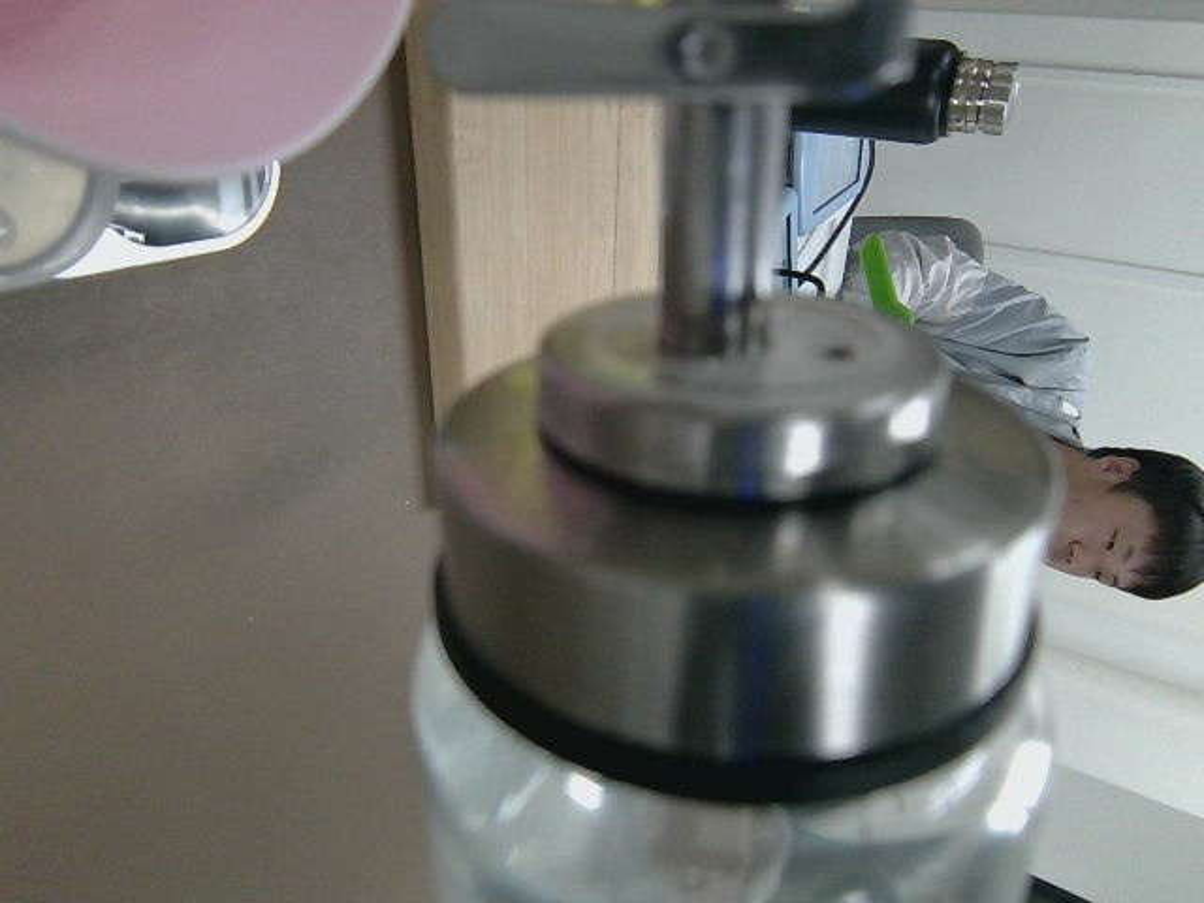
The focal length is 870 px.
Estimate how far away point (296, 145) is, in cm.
9.7
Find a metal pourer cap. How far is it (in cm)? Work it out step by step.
Position in the image: (984, 85)
Endpoints: (952, 94), (1015, 102)
Size in the image = sqrt((1015 - 952)**2 + (102 - 94)**2) = 64 px
True size ~ 4.2 cm
Depth = focal length * true size / size in the image = 870 * 4.2 / 64 = 57.1 cm
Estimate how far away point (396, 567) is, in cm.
33.6
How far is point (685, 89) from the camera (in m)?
0.13
